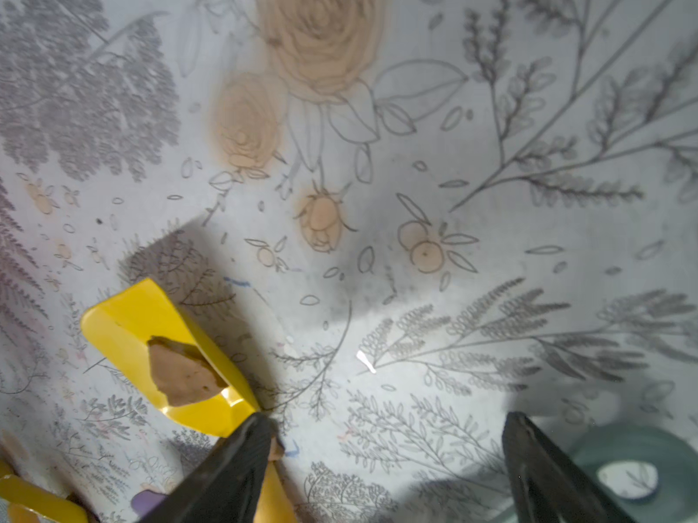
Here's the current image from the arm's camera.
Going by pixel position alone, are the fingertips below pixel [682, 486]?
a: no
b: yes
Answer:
a
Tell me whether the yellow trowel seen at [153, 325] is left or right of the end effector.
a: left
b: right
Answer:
a
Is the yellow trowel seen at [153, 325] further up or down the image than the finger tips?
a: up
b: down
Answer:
a
